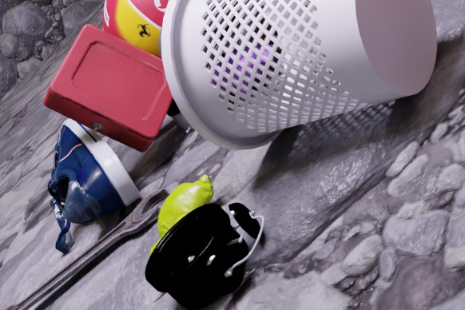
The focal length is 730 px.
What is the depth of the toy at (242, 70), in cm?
96.4
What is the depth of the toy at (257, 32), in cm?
102.7
